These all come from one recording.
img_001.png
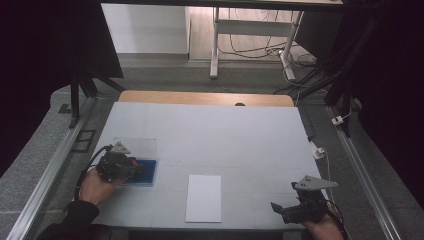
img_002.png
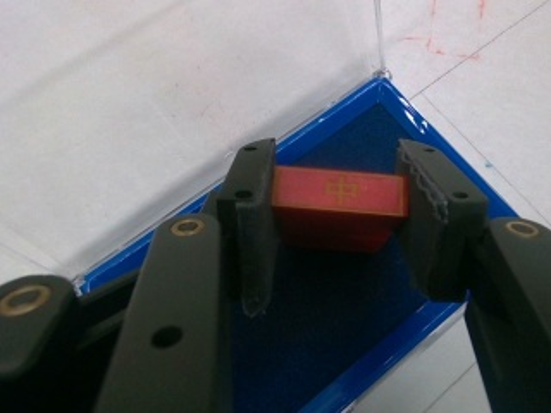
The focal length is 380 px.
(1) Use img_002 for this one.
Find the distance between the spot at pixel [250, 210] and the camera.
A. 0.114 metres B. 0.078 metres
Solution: B
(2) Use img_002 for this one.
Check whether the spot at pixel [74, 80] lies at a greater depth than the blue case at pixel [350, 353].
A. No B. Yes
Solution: B
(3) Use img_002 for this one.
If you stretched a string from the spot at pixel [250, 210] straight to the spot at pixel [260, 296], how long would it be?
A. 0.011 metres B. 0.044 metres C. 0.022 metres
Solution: C
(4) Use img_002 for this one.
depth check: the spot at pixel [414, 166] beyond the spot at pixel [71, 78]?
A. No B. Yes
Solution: A
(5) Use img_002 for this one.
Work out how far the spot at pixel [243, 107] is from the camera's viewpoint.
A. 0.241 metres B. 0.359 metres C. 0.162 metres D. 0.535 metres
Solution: C
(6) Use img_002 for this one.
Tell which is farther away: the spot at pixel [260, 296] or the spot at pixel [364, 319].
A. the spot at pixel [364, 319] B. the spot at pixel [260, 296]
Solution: A
